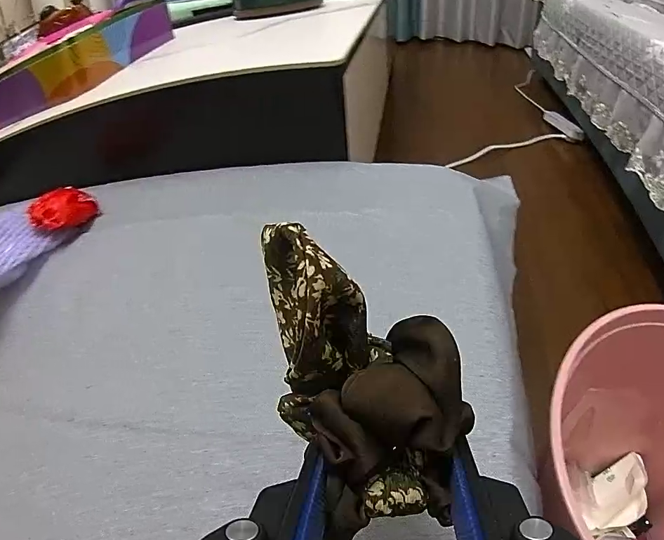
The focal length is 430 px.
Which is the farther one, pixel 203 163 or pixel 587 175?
pixel 587 175

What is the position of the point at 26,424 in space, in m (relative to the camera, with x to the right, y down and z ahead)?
(-0.212, 0.090, 0.225)

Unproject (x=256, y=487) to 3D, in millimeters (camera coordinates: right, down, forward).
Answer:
(-39, 102, 186)

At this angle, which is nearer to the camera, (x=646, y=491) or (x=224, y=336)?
(x=224, y=336)

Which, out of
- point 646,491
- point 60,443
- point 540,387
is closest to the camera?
point 60,443

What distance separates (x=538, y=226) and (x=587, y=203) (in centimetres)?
17.7

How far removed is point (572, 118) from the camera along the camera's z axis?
113.4 cm

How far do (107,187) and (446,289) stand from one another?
374mm

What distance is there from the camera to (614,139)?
765 mm

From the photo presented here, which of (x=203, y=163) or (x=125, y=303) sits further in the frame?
(x=203, y=163)

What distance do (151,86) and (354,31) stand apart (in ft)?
0.690

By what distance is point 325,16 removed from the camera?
517 mm

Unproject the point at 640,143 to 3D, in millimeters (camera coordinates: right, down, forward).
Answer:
(554, -266, 632)

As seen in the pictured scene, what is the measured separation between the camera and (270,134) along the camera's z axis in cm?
38.1

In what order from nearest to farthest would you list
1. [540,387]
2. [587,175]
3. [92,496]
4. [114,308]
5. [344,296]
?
[344,296] < [92,496] < [114,308] < [540,387] < [587,175]

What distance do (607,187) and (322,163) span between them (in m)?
0.834

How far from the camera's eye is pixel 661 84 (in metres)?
0.564

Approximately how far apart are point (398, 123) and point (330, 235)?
946 millimetres

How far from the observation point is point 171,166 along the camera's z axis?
16.27 inches

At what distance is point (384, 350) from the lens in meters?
0.120

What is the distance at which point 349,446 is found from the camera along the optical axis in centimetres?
10.0

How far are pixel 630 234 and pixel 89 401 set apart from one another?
952mm

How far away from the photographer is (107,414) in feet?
0.738
